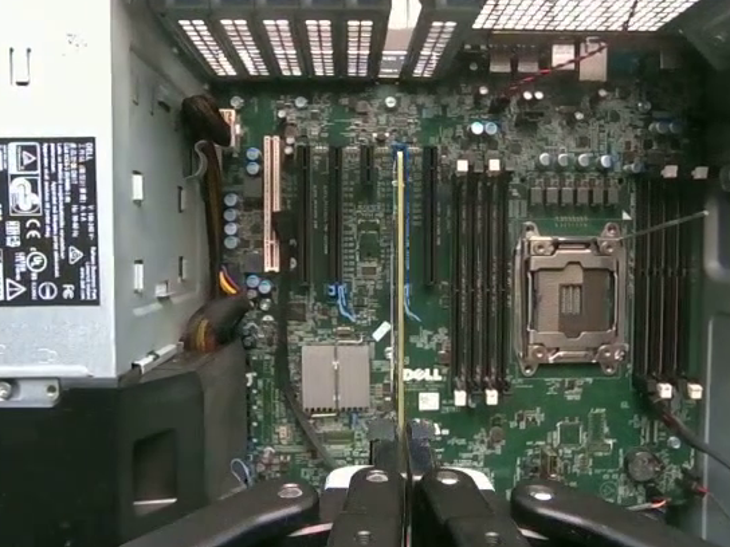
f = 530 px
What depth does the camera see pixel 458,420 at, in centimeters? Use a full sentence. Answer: Along the camera's viewing axis, pixel 458,420 is 35.7 cm out.
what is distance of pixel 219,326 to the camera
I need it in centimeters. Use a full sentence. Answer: Measured from the camera, pixel 219,326 is 28.3 cm away.
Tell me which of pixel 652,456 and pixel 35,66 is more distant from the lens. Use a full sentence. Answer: For pixel 652,456 versus pixel 35,66, the deeper object is pixel 652,456.
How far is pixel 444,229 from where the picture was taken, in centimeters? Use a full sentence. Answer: Along the camera's viewing axis, pixel 444,229 is 35.1 cm out.
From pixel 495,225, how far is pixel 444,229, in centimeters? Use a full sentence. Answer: The 3D distance between pixel 495,225 and pixel 444,229 comes to 3.4 cm.
